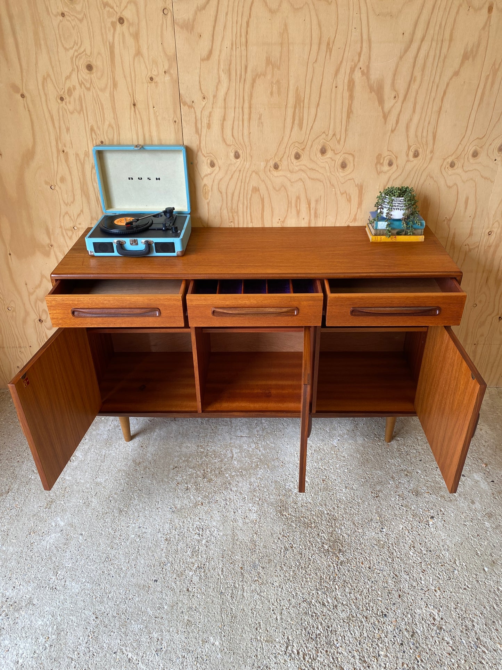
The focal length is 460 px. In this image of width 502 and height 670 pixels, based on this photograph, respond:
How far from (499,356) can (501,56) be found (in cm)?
118

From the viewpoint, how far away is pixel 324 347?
2.04 metres

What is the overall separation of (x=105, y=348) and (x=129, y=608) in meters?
0.99

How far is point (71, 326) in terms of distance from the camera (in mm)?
1473

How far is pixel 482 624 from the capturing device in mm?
1276

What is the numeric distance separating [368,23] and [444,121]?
16.0 inches

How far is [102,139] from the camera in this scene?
165 cm

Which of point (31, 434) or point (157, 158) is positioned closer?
point (31, 434)

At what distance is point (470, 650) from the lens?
4.01ft

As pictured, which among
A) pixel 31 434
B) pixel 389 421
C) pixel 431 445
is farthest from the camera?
pixel 389 421

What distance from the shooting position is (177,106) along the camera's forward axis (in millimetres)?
1596

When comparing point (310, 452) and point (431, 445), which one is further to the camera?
point (310, 452)

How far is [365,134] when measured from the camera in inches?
64.0

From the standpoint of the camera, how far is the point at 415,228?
1.63m

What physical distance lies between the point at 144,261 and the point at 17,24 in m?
0.84

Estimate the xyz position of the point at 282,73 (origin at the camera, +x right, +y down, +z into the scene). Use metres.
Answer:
(0.11, -0.87, 1.54)

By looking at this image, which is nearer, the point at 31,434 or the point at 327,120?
the point at 31,434

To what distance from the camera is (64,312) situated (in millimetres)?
1457

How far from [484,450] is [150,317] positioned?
1.38m

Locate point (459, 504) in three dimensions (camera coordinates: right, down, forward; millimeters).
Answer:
(721, 586, 1604)

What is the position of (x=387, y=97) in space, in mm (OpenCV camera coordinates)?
(462, -800, 1567)

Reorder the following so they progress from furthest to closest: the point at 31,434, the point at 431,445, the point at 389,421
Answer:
the point at 389,421 > the point at 431,445 > the point at 31,434

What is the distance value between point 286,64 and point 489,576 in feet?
5.65
